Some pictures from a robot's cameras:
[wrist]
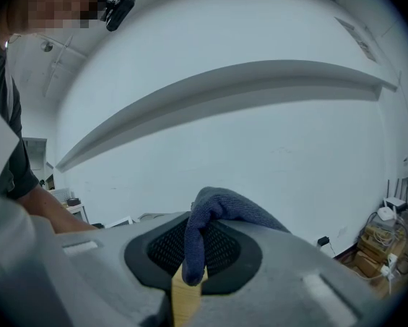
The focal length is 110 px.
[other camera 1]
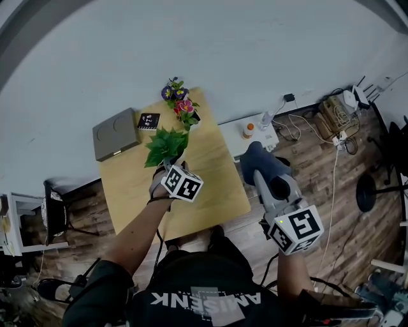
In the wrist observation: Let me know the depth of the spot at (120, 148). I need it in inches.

28.6 inches.

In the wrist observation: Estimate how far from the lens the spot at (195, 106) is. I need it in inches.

22.7 inches.

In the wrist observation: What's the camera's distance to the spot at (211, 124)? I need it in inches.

22.3 inches.

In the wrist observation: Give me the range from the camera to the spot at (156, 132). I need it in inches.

25.3 inches.

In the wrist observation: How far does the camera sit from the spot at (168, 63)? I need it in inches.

16.8 inches.

